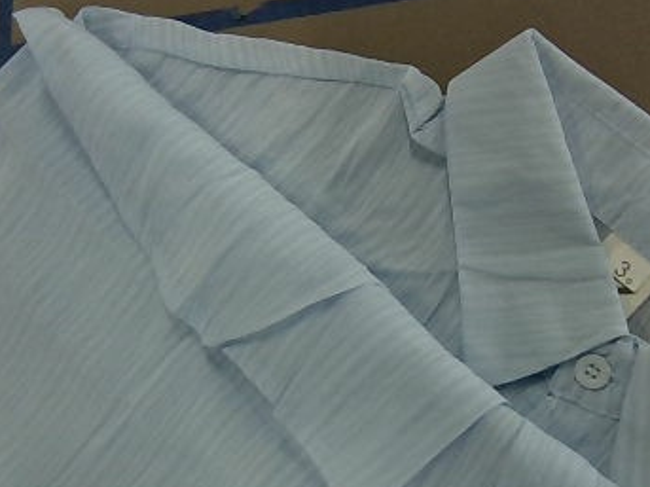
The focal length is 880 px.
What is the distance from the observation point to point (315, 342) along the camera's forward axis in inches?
13.36

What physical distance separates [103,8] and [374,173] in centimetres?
15.5

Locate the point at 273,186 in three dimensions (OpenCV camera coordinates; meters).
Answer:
(-0.021, -0.023, 0.361)

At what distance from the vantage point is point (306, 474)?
33.5 cm

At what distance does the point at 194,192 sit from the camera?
14.42 inches

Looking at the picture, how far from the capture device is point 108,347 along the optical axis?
0.376 metres

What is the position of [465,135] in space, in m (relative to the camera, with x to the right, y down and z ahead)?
(0.053, -0.041, 0.332)

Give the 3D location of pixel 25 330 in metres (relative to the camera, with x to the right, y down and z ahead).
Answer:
(-0.131, 0.038, 0.392)

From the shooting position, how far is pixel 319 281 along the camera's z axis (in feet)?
1.126

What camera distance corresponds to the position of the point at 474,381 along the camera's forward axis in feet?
1.018

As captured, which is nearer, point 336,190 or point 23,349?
point 336,190

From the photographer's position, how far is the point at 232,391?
0.353m

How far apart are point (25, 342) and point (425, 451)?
186 millimetres

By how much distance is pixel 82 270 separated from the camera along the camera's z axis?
1.271 ft

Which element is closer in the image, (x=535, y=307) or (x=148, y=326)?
(x=535, y=307)

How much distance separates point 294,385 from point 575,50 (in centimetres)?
16.8

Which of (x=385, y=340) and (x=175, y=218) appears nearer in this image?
(x=385, y=340)

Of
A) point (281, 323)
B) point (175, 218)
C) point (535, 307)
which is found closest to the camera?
point (535, 307)

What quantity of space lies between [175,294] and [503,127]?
0.490 ft

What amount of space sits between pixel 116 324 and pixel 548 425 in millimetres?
184

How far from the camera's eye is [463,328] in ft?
1.065

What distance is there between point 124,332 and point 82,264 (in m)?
0.037

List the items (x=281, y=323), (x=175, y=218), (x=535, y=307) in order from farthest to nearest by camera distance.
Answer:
(x=175, y=218), (x=281, y=323), (x=535, y=307)
